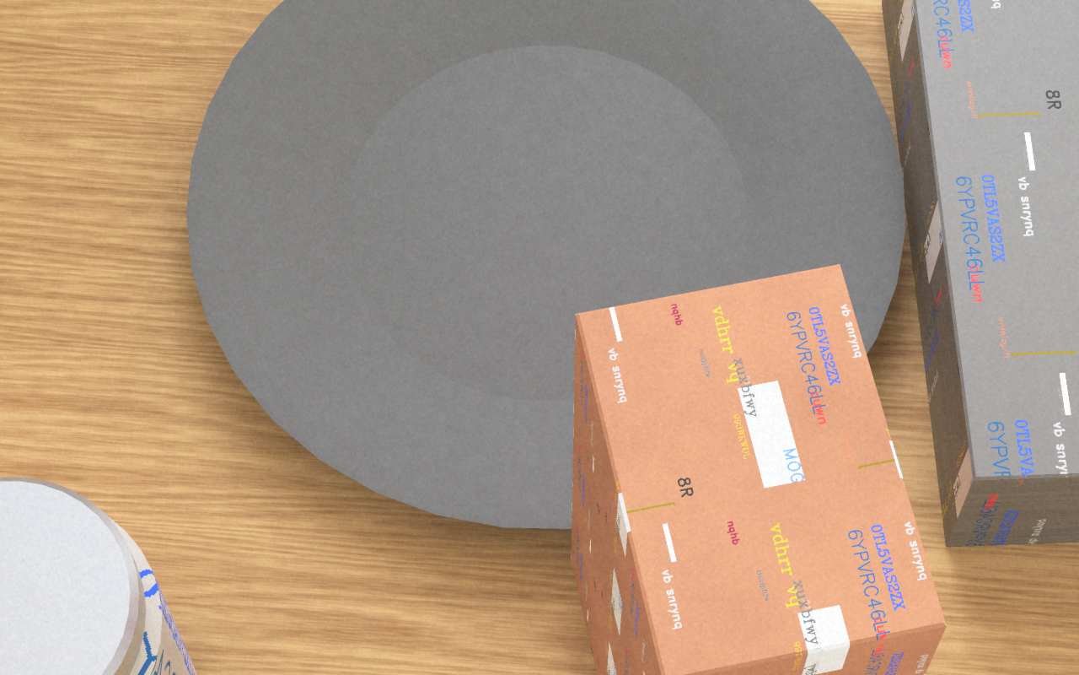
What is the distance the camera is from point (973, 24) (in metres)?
0.741

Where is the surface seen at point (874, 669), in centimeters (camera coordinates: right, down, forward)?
(7.8, 7.7, 55.6)

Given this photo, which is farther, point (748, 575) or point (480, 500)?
point (480, 500)

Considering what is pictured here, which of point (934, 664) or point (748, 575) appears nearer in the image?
point (748, 575)

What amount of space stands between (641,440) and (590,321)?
0.033 metres

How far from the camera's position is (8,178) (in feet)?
2.562

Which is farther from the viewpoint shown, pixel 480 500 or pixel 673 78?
pixel 673 78

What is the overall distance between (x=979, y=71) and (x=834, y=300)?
18.8 cm

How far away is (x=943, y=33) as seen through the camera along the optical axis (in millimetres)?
739

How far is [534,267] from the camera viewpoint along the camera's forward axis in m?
0.761

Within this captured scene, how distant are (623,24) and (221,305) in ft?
0.547

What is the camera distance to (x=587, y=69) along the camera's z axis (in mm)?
793

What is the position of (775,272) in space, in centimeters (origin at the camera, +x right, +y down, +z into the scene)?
(7.4, -2.0, 75.5)

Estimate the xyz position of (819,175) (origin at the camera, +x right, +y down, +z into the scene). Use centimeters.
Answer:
(8.9, -5.2, 76.6)

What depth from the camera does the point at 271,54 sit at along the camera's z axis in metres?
0.781

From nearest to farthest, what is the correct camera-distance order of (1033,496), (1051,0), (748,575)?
(748,575), (1033,496), (1051,0)

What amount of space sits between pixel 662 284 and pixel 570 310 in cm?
3.0

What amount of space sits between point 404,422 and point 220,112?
0.401ft

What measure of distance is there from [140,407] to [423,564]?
103 millimetres

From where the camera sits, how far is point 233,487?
2.405 ft

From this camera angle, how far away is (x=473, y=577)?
0.720 metres

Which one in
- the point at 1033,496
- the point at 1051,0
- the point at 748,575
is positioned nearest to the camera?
the point at 748,575

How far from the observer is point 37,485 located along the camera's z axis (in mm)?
613
